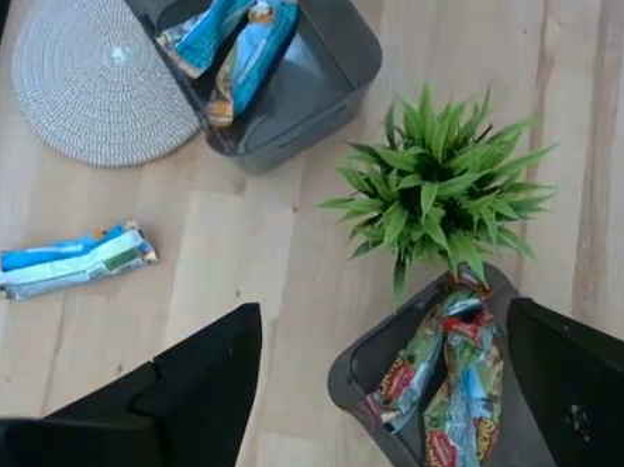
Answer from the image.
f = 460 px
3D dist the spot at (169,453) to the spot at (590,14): 47 cm
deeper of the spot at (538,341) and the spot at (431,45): The spot at (431,45)
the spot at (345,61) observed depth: 39 cm
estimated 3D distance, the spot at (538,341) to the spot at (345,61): 34 cm
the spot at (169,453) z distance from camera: 6 cm
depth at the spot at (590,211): 36 cm
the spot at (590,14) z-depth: 38 cm
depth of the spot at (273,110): 40 cm
